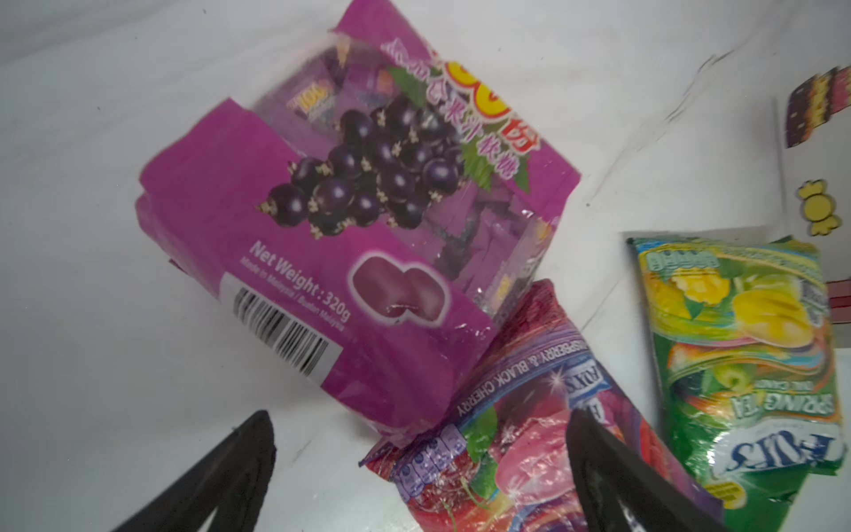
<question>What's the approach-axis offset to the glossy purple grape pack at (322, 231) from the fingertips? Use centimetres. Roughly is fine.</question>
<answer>4 centimetres</answer>
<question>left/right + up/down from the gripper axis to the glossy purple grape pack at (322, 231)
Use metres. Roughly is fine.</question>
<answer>0.04 metres left; 0.05 metres up</answer>
